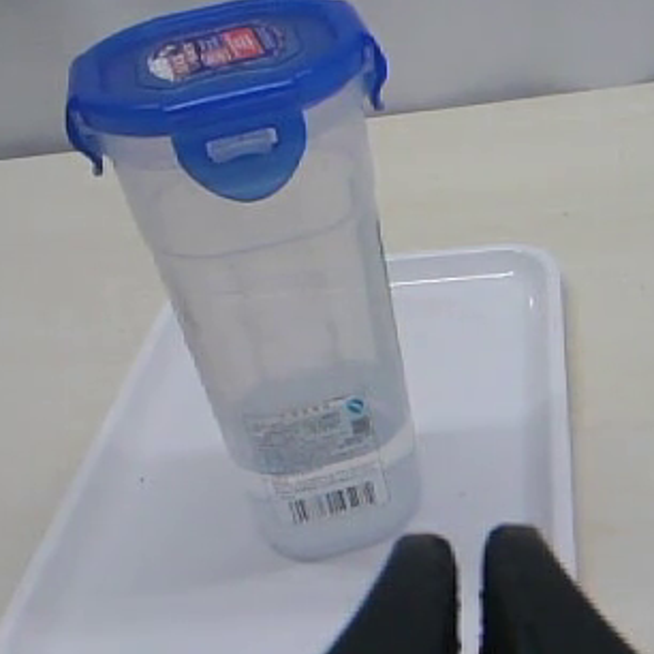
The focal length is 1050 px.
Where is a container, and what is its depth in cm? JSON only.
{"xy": [225, 110], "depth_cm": 26.1}
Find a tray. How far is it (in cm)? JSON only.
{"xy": [154, 605], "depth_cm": 37.6}
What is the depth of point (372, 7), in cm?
70.1
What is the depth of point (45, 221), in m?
0.661
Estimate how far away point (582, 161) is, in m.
0.627
